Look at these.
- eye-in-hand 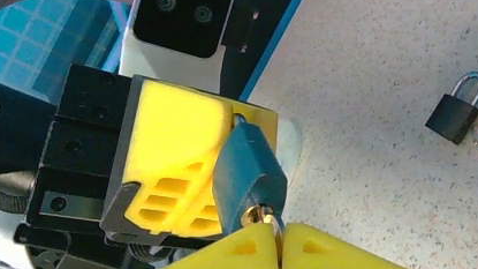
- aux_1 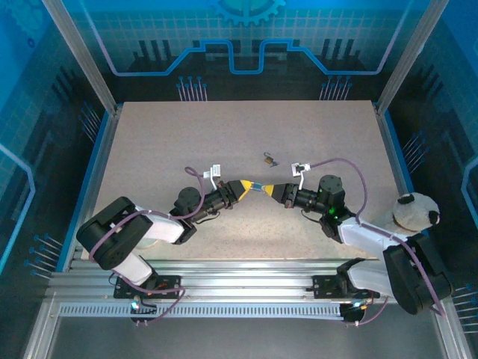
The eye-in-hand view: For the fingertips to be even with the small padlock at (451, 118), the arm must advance 193 millimeters.
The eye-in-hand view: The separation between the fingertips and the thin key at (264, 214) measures 8 millimeters.
